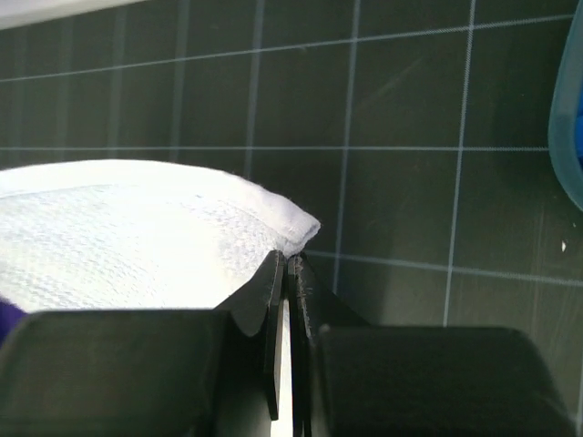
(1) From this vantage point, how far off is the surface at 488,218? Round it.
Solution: 0.31 m or so.
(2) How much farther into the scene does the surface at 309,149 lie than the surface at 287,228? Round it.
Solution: Around 0.21 m, I think.
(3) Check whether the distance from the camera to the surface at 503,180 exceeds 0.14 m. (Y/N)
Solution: Y
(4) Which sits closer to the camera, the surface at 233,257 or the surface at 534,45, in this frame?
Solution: The surface at 233,257 is closest.
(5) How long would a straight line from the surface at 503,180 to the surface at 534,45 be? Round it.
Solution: Just about 0.11 m.
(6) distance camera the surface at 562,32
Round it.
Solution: Approximately 0.29 m.
